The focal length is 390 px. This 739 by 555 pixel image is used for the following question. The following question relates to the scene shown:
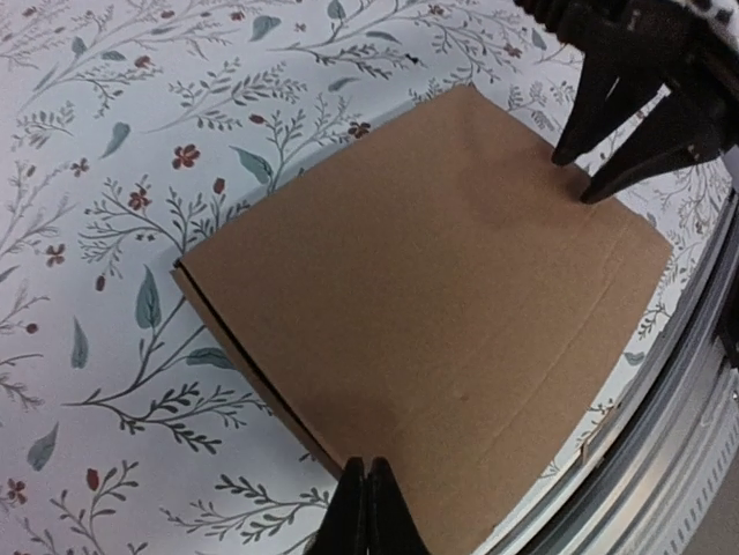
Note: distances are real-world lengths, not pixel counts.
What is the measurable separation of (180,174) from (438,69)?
0.633ft

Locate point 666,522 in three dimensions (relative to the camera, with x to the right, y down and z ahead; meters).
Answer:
(0.231, 0.192, 0.198)

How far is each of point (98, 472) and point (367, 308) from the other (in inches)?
6.20

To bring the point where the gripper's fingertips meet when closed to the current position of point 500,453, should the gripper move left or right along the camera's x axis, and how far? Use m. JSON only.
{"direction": "right", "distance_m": 0.047}

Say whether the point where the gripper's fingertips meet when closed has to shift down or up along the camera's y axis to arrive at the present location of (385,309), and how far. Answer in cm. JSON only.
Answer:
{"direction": "up", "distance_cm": 3.8}

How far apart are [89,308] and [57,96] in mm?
156

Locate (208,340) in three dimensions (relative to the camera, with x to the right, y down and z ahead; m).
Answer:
(-0.076, 0.033, 0.178)

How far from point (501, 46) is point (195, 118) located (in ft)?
0.84

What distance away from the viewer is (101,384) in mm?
159

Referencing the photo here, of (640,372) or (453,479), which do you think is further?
(640,372)

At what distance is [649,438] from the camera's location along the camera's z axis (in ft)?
0.71

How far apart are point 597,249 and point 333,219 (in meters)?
0.13

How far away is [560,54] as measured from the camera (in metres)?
0.31

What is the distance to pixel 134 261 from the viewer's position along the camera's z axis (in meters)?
0.18

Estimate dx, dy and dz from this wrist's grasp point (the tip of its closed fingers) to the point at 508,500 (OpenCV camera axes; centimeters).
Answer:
(4.8, 2.5, 2.1)

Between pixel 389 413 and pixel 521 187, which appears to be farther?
pixel 521 187

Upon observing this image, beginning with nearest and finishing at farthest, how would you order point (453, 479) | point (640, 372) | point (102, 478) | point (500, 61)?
point (453, 479) < point (102, 478) < point (640, 372) < point (500, 61)

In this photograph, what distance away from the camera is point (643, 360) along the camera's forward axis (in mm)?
235

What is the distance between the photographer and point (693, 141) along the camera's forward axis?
11.1 centimetres

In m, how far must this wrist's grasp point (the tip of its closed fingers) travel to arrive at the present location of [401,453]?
0.03

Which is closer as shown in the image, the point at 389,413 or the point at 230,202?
the point at 389,413

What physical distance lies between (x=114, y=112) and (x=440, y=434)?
9.87 inches

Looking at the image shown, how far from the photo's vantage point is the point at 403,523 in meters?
0.06

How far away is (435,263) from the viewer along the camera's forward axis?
0.528 feet

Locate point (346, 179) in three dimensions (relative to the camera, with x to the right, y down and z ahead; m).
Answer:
(-0.009, -0.044, 0.184)

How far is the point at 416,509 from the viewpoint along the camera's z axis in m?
0.11

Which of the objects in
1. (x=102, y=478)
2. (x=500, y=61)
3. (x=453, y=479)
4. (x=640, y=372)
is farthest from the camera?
(x=500, y=61)
